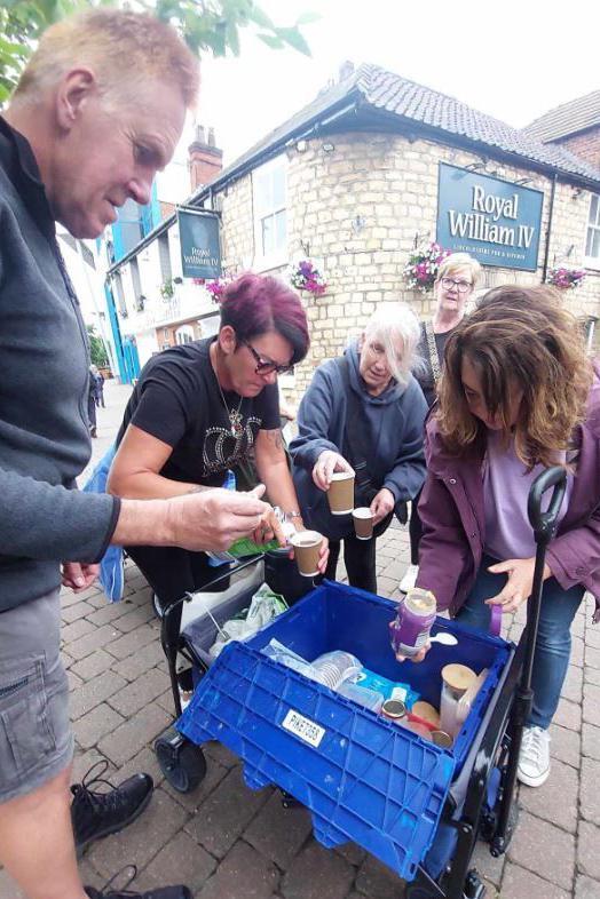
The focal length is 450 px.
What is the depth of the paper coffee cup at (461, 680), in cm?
150.8
